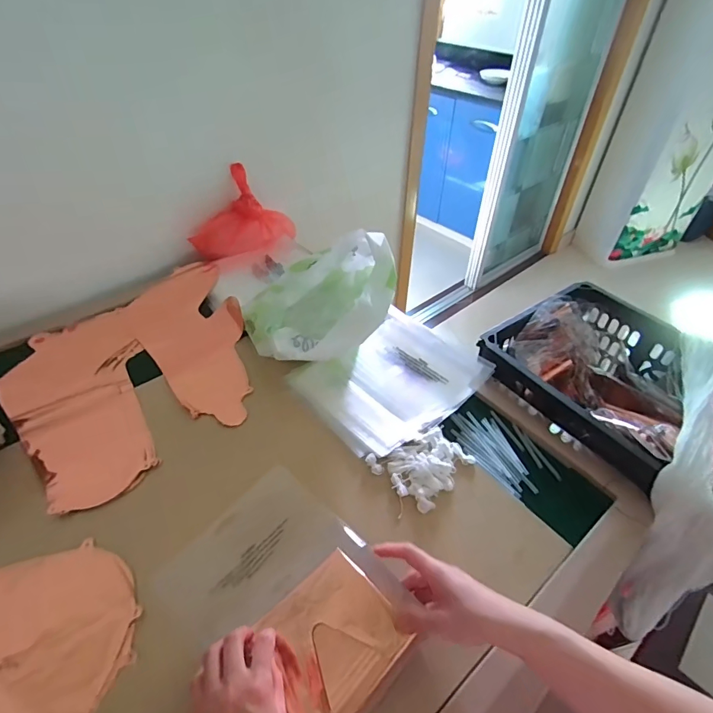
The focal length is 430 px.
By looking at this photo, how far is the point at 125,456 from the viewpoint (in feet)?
1.976

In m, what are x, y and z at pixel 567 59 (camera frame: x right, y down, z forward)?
(0.942, -1.325, 1.913)

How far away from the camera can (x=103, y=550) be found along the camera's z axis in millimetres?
508

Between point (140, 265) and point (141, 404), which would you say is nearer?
point (141, 404)

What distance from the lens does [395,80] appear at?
45.44 inches

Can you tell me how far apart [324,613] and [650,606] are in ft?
1.566

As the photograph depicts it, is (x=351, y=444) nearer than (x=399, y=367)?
Yes

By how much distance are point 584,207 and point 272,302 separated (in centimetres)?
244.0

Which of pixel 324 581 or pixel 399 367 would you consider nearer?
pixel 324 581

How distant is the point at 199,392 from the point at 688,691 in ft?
2.154

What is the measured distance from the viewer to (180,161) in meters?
0.885

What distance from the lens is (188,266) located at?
0.924 m

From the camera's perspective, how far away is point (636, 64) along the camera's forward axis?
2.121m

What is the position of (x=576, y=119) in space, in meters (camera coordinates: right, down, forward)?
(1.097, -1.183, 2.139)

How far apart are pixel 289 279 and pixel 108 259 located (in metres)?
0.400

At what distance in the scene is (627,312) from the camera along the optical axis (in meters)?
0.806

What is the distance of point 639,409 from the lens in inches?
27.24

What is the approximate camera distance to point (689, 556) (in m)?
0.557

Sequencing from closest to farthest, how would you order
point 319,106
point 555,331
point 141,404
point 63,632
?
point 63,632
point 141,404
point 555,331
point 319,106

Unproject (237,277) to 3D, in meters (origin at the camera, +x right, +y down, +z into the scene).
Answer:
(-0.249, -0.166, 0.898)

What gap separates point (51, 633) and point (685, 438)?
77.0 cm

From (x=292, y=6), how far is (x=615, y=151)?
205.7 cm

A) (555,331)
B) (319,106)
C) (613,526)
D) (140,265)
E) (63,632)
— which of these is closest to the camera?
(63,632)
